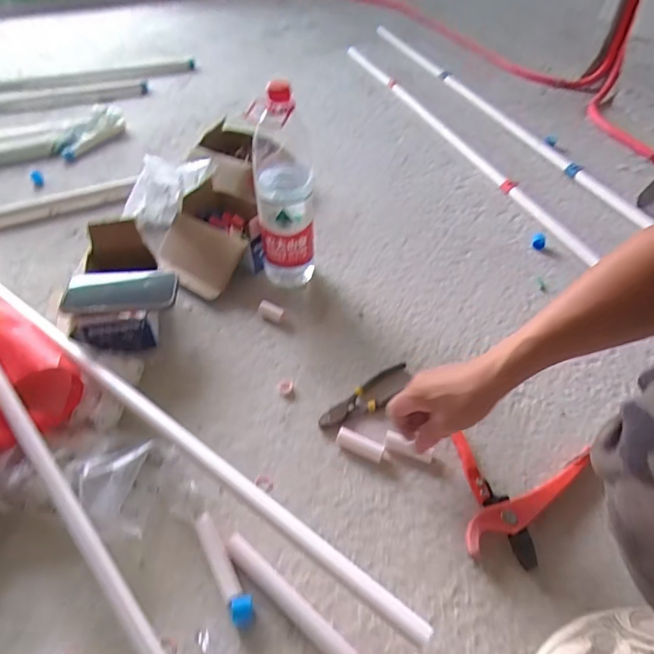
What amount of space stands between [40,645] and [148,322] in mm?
394

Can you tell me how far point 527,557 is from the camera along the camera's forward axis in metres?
0.51

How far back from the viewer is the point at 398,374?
675 millimetres

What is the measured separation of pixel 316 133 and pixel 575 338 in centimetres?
87.4

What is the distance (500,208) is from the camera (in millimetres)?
973

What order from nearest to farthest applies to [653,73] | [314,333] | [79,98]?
[314,333], [653,73], [79,98]

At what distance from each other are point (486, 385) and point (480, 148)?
0.86 meters

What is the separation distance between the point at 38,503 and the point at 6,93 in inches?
51.26

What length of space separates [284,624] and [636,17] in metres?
1.62

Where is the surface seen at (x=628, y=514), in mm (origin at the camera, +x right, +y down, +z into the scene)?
(112, 69, 172)

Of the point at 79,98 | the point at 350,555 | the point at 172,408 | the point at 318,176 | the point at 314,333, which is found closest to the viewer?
the point at 350,555

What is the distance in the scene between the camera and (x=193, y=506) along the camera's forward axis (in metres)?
0.56

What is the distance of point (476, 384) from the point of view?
48.3 cm

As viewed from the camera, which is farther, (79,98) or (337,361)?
(79,98)

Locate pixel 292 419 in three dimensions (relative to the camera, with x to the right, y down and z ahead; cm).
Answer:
(-4.8, 12.8, 64.2)

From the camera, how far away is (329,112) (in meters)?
1.20

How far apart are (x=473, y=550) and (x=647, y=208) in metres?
0.84

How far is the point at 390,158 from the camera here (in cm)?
112.8

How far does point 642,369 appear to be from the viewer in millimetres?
689

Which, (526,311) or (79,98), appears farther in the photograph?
(79,98)

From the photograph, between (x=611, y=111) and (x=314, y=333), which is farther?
(x=611, y=111)

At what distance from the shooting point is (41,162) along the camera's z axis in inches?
44.34

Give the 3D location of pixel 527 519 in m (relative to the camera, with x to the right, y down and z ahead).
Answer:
(0.228, 0.218, 0.528)
